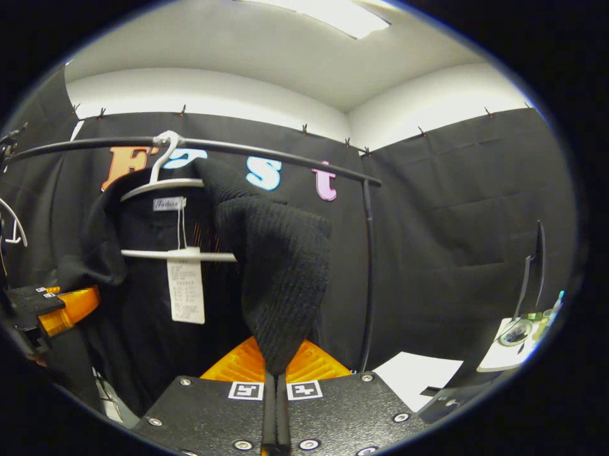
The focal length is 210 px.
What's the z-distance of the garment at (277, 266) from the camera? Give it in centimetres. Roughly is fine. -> 12
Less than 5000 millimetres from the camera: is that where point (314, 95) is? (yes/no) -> yes
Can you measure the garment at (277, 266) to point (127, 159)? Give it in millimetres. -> 1254
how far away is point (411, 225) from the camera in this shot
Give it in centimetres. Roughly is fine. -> 138
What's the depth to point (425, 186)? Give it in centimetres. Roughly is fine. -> 135
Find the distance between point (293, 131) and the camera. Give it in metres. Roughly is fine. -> 1.57
